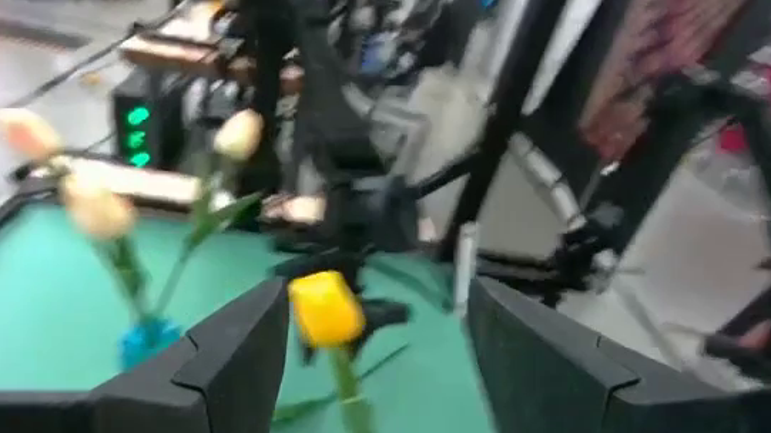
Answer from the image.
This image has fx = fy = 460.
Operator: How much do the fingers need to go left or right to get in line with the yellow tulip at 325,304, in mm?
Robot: Around 20 mm left.
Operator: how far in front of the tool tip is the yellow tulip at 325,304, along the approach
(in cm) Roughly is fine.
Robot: Something like 14 cm.
